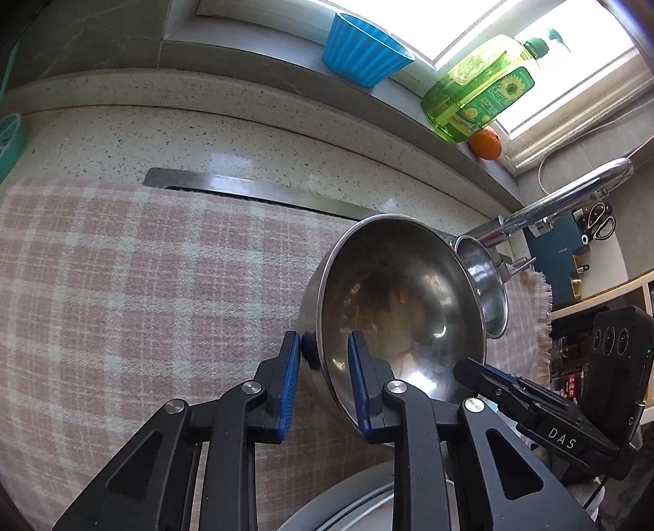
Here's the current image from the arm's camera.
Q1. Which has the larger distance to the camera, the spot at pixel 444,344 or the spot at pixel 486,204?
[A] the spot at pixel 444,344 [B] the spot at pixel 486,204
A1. B

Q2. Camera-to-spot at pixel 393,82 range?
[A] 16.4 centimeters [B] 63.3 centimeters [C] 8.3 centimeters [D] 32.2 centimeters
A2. D

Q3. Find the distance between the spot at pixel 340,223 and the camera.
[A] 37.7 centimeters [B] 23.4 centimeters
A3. B

